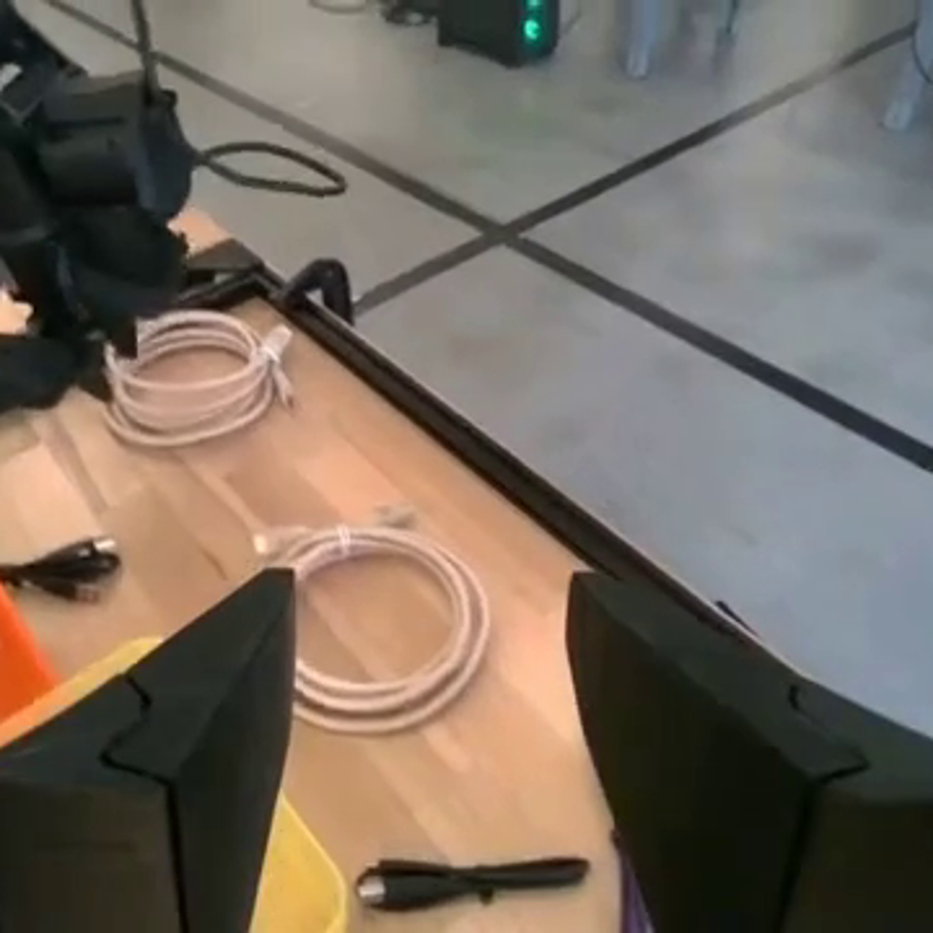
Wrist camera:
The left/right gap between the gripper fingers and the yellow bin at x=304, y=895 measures 39 millimeters left.
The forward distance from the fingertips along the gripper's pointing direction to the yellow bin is 222 millimeters.
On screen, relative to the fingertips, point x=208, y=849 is lower.
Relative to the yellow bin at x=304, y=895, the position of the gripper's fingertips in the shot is higher.
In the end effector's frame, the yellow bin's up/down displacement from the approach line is 297 millimeters down.
